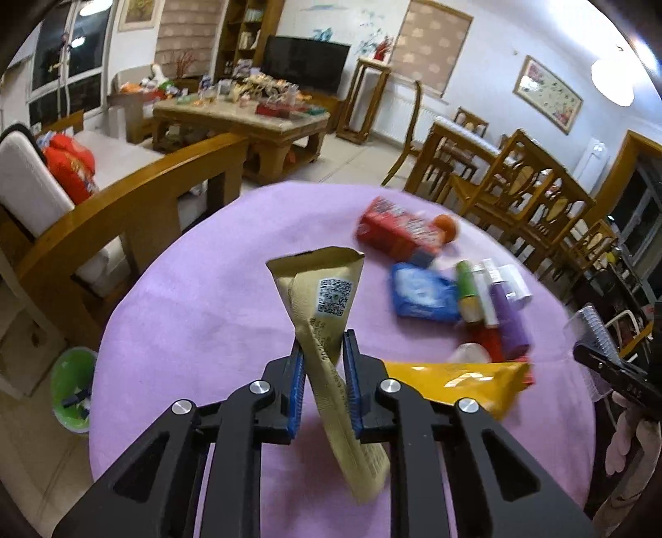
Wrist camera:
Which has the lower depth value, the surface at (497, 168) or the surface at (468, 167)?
the surface at (497, 168)
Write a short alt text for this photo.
A black gripper holds a long tan packet over a round table with a purple cloth, in a living and dining room with wooden furniture.
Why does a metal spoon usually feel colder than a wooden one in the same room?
Metal conducts heat away from your hand faster than wood does.
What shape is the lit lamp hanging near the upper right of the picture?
Round, like a globe
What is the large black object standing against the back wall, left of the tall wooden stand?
It is a flat-screen television.
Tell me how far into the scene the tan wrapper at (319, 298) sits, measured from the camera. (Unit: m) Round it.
~0.1 m
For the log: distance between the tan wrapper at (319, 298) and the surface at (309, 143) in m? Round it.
~2.3 m
